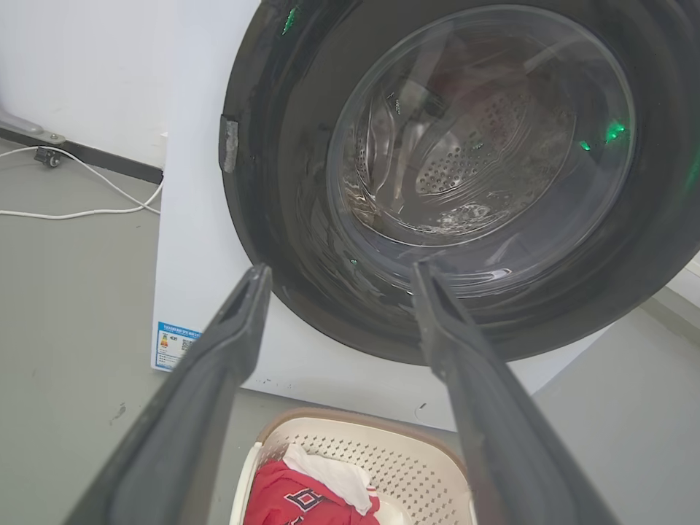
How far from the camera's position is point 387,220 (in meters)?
0.45

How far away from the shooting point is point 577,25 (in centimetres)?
28.3

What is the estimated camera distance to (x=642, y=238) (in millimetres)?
372

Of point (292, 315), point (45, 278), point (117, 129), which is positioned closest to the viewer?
point (292, 315)

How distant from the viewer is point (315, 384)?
59.3 cm

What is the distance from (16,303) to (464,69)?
805 mm

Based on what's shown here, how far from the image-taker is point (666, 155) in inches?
12.82

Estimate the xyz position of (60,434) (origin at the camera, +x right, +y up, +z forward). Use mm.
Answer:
(-408, -244, 493)

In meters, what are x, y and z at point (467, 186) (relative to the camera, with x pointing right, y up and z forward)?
(0.142, 0.092, 0.429)

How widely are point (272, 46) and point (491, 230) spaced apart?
0.33 meters

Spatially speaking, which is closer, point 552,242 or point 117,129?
point 552,242

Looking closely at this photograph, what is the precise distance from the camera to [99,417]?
0.53 m

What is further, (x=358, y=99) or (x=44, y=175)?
(x=44, y=175)

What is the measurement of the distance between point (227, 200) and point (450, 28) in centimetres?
26.0

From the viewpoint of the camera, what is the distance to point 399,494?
56.0 centimetres

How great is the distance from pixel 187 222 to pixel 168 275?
92 mm

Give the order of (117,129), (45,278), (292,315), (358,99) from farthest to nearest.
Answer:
(117,129), (45,278), (292,315), (358,99)

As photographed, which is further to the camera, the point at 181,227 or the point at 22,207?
the point at 22,207

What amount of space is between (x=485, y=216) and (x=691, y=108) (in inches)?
8.51

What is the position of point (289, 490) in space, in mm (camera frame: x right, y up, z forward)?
(-74, -282, 445)

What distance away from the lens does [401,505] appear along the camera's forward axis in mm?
561

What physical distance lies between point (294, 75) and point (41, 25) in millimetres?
926

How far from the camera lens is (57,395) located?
531 mm
